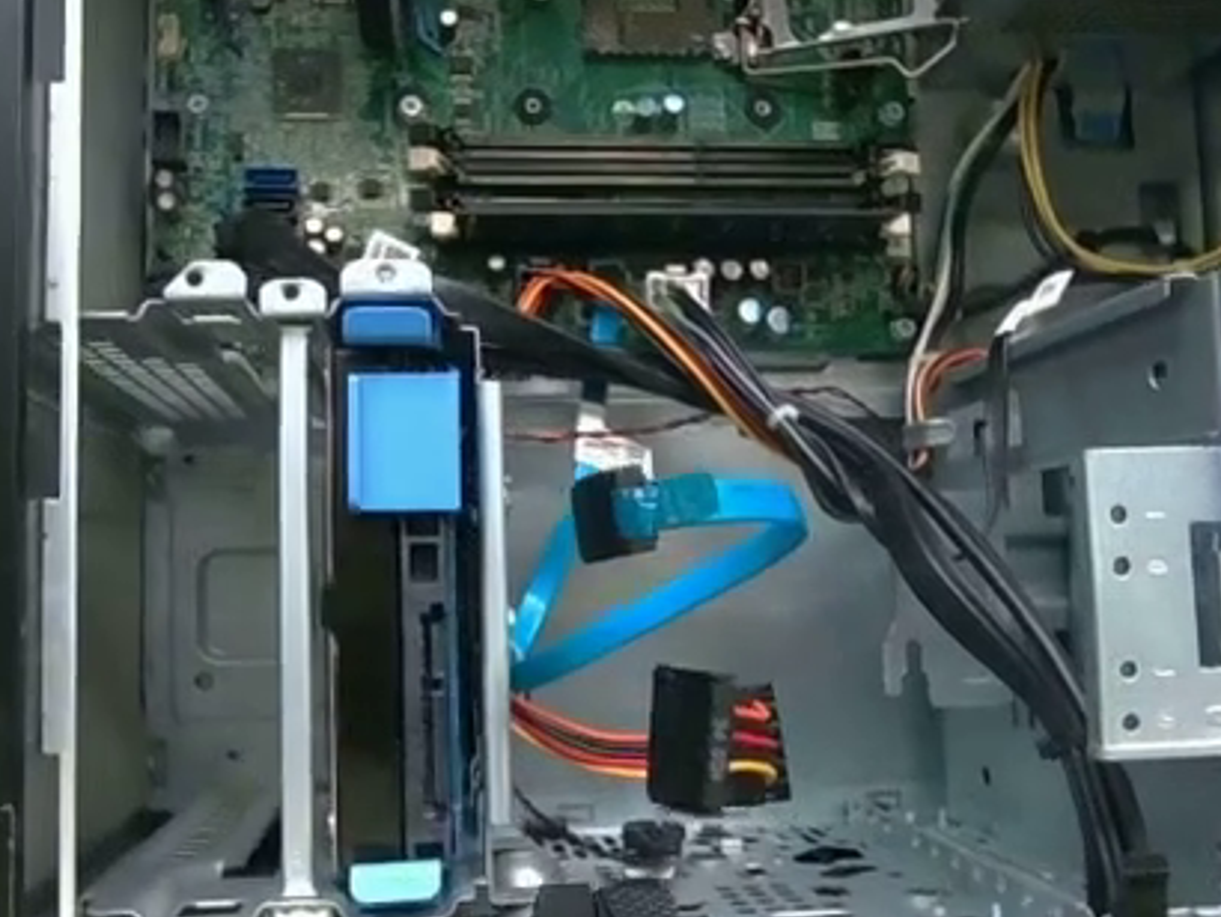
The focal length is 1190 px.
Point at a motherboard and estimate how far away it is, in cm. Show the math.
Position in the image: (504, 19)
Edge pixels: (153, 58), (915, 58)
Span in the image = 915 - 153 = 762 px
True span ≈ 24.0 cm
Depth = focal length * true span / span in the image = 1190 * 24.0 / 762 = 37.5 cm
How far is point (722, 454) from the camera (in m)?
0.388
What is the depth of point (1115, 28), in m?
0.361
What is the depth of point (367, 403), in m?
0.225
